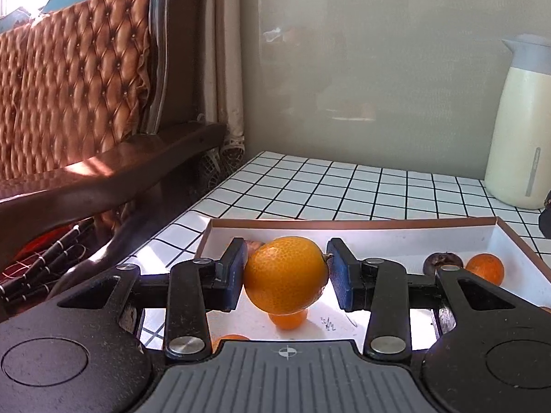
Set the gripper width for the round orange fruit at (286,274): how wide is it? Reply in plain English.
From the image, the width of the round orange fruit at (286,274) is estimated at 33 mm.
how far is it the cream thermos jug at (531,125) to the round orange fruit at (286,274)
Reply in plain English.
The direct distance between the cream thermos jug at (531,125) and the round orange fruit at (286,274) works out to 477 mm.
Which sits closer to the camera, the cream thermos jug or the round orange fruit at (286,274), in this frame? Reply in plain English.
Weighing the cream thermos jug against the round orange fruit at (286,274) for camera distance, the nearer is the round orange fruit.
